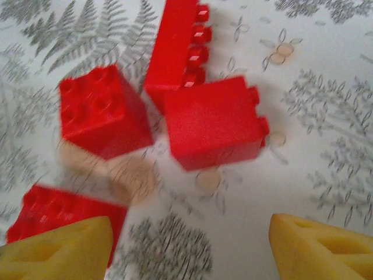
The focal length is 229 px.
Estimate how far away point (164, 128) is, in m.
0.14
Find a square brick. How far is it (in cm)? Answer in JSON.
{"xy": [102, 111], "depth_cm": 9.9}
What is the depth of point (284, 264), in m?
0.08
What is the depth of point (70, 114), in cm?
10.3
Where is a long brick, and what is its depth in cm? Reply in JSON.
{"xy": [175, 52], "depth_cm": 11.4}
